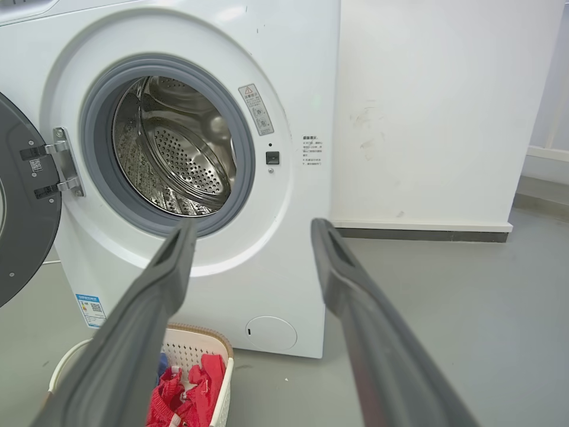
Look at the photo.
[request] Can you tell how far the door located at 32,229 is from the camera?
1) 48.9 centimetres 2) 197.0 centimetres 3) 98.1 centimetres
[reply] 1
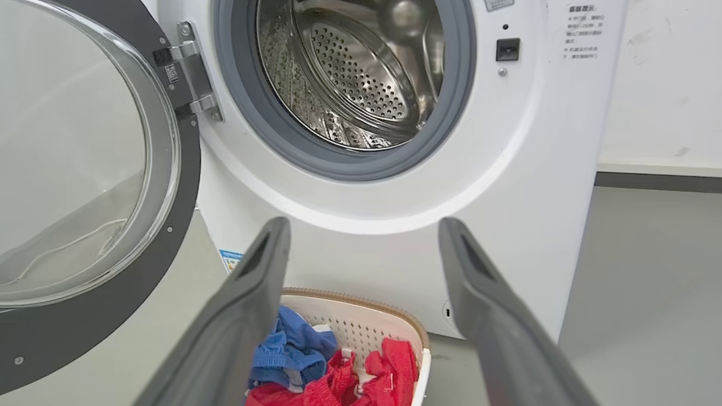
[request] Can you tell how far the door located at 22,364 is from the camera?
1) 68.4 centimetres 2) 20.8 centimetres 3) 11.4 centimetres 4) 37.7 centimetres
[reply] 4
